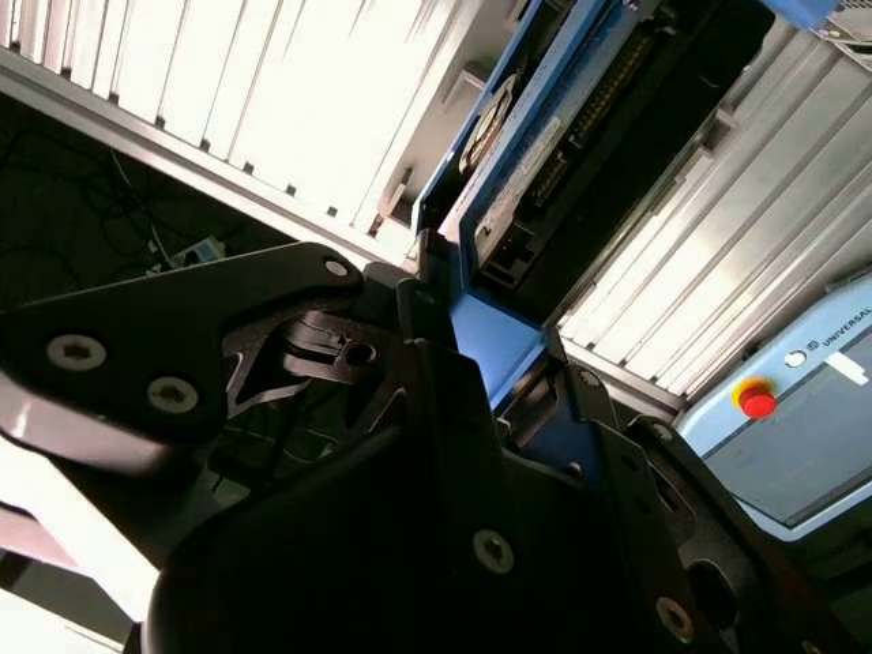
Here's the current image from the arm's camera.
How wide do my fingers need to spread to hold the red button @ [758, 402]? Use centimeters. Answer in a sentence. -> Measured across, the red button @ [758, 402] comes to 2.8 cm.
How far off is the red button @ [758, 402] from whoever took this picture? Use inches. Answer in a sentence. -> The range from the camera to the red button @ [758, 402] is 19.1 in.
